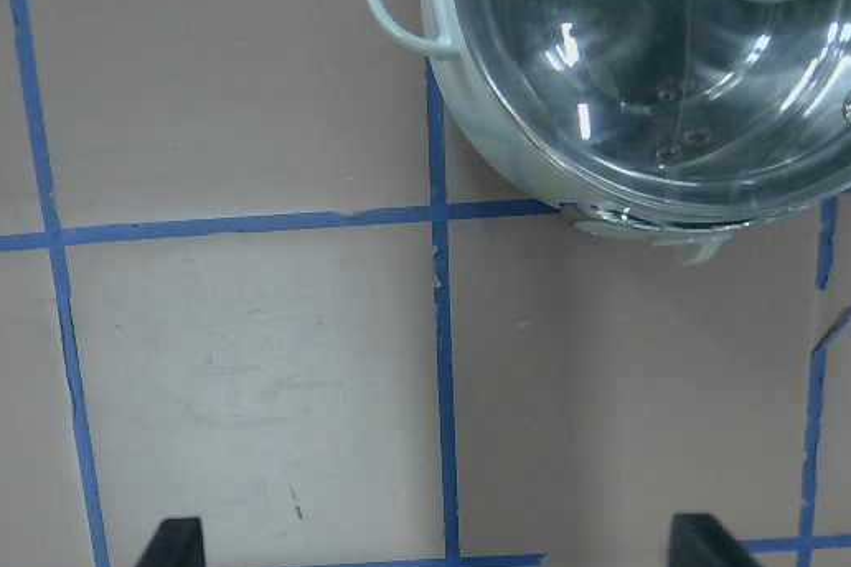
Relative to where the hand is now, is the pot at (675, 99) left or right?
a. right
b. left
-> a
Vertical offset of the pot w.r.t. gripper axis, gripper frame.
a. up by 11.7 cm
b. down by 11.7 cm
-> a
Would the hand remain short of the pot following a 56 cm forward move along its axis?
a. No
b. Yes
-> a
